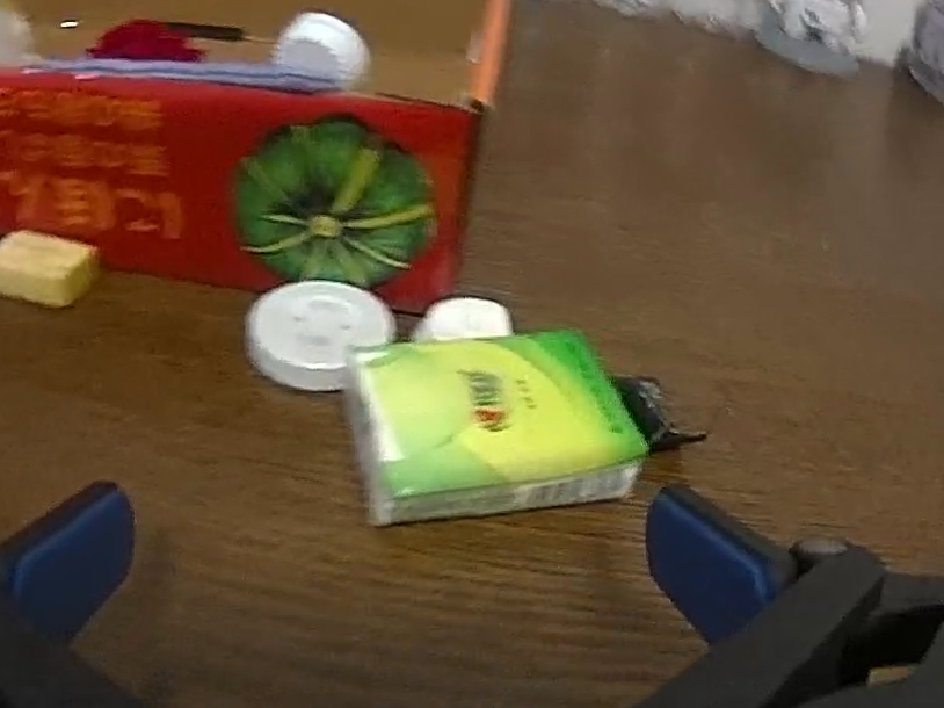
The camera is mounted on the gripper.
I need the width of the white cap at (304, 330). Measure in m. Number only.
0.042

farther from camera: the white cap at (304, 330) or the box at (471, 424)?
white cap

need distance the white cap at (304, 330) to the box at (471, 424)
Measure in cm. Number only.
6.4

